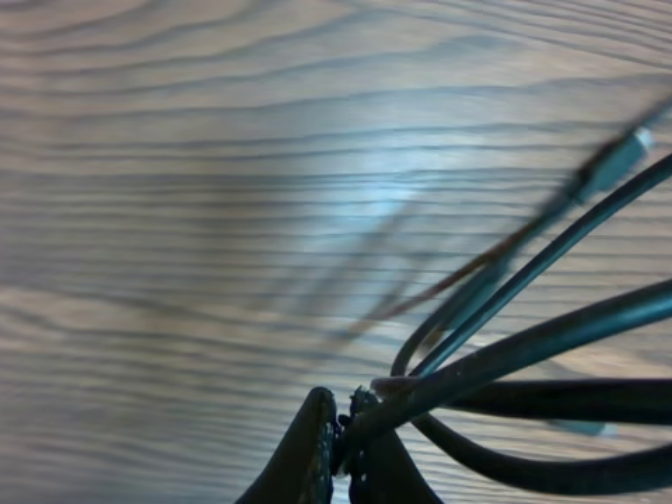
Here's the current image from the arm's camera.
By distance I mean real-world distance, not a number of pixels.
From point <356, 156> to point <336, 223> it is 2.7 centimetres.
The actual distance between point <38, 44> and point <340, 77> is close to 10.8 centimetres.
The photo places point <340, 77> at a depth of 17.4 centimetres.
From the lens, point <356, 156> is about 17.5 centimetres away.
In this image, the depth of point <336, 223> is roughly 17.5 centimetres.
